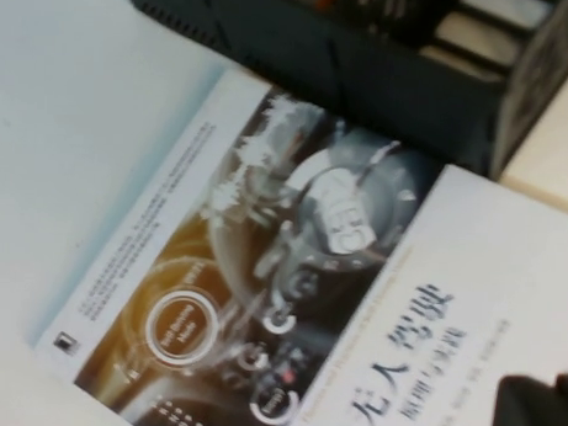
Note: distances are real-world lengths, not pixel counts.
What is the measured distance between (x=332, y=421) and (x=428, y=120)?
14.6 centimetres

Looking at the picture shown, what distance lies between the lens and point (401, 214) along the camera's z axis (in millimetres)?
377

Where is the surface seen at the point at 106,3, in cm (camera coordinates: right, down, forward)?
(-11.3, -13.4, 47.8)

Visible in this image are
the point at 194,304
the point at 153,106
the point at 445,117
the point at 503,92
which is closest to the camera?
the point at 503,92

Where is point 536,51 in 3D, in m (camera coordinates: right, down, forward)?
(0.098, -0.063, 0.299)

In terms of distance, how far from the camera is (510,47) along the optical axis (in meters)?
0.406

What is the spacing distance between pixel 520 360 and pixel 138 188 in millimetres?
219

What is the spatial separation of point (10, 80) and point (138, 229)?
0.145 m

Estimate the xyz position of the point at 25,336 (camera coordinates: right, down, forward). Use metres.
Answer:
(-0.140, 0.067, 0.400)

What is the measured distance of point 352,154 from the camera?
39.5 cm

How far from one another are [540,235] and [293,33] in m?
0.149

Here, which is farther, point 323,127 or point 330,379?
point 323,127

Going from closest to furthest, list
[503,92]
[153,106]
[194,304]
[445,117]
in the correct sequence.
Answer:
[503,92], [445,117], [194,304], [153,106]

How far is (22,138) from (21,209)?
0.048m

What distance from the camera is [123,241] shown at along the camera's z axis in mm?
408

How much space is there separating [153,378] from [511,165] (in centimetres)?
21.0

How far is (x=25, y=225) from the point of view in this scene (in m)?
0.426

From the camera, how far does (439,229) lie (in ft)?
1.215

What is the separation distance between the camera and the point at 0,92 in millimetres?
469

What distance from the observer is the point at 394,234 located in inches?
14.73

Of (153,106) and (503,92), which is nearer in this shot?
(503,92)

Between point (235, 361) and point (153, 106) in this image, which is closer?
point (235, 361)

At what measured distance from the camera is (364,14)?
1.174 feet
